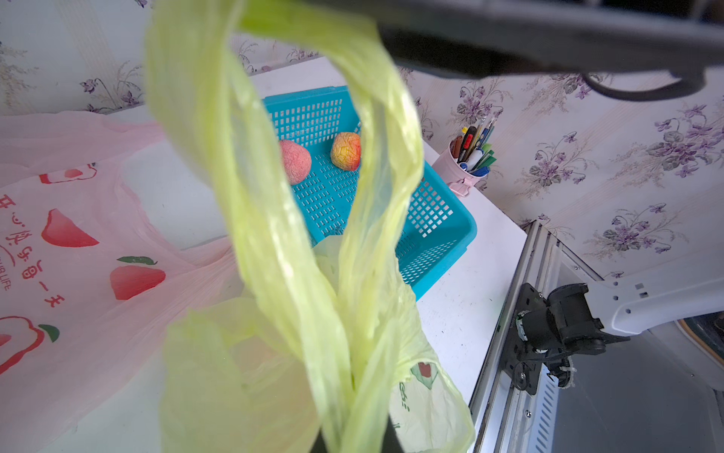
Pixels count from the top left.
The actual distance between pixel (315, 155) and pixel (654, 190) is close to 70.6 centimetres.
Pixel (464, 327) lies at a distance from pixel (184, 225) of about 47.8 centimetres.
A straight line from pixel (67, 298) to pixel (330, 378) would be 37.6 centimetres long.
As for pixel (67, 298) and pixel (184, 225), the farther away is pixel (184, 225).
From the viewpoint of this photo, pixel (654, 190) is 52.7 centimetres away.
From the lens, pixel (98, 224) is about 32.6 centimetres away.
Measured from the camera, pixel (464, 327) sits behind pixel (330, 378) by 37.7 centimetres.
In camera coordinates, pixel (315, 155) has a depth of 51.2 centimetres.
